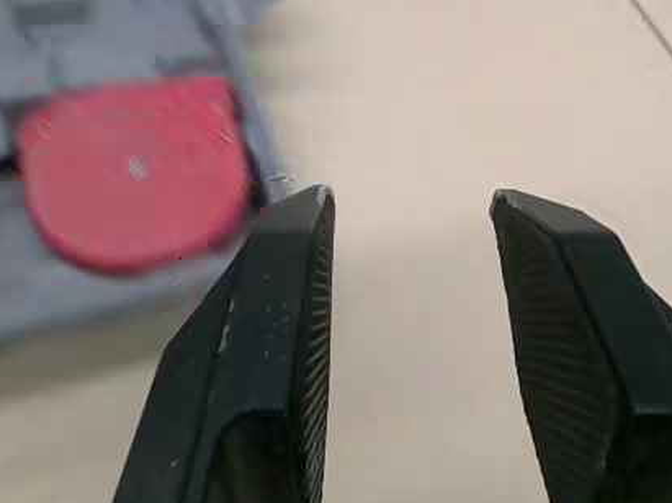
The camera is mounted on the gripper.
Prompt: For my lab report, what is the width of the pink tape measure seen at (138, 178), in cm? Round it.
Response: Looks like 6 cm.

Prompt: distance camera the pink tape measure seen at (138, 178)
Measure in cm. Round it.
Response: Its depth is about 17 cm.

